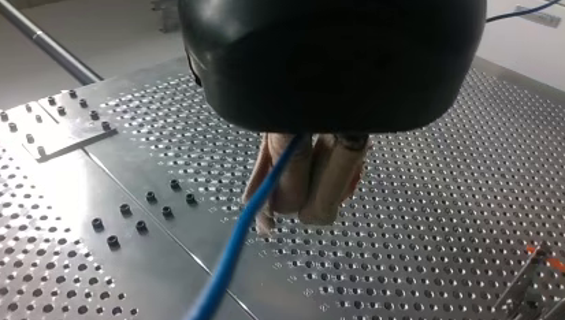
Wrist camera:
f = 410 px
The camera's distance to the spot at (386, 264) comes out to 0.416 m.
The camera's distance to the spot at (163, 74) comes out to 0.664 m.
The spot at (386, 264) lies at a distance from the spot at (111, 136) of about 0.368 m.
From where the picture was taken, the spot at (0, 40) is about 2.108 m away.
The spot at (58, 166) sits 0.480 m from the camera.
